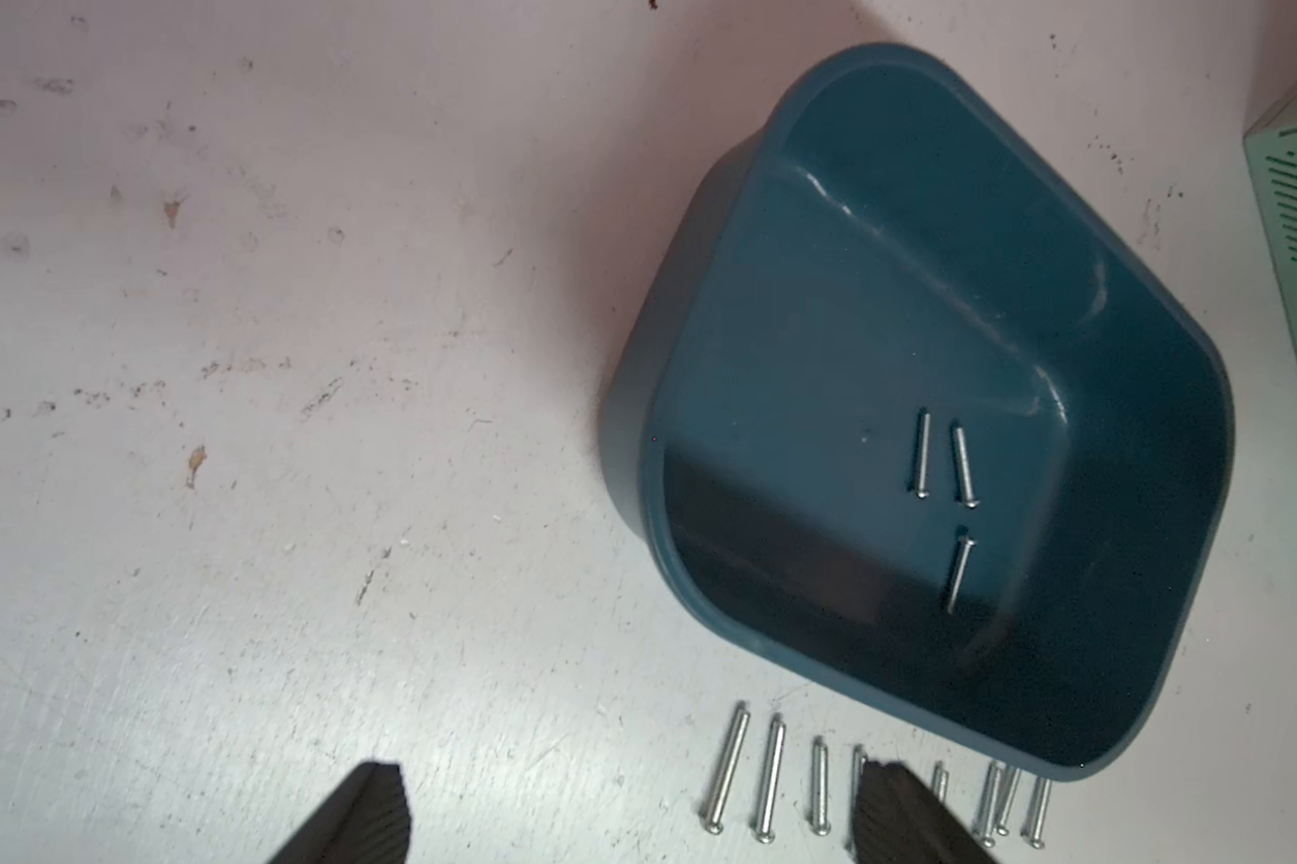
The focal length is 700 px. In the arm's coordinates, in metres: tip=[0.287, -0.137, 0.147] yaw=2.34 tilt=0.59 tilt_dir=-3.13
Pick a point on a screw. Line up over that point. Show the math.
Screw: at (737, 729)
Spot straight below the gripper: (444, 562)
Error right in the picture ≈ 0.108 m
Error up in the picture ≈ -0.073 m
Picture right, in the arm's axes = (cos(yaw), sin(yaw)) = (cos(2.34), sin(2.34)) = (-0.696, 0.718)
Picture up, in the arm's axes = (-sin(yaw), cos(yaw)) = (-0.718, -0.696)
Move = error right * picture right + error up * picture up = 0.108 * (-0.696, 0.718) + (-0.073) * (-0.718, -0.696) = (-0.023, 0.128) m
New position = tip + move = (0.287, -0.137) + (-0.023, 0.128) = (0.264, -0.009) m
Distance to move = sqrt((-0.023)^2 + 0.128^2) = 0.130 m
Lined up to begin with (within 0.02 m)? 0.130 >= 0.02, so no
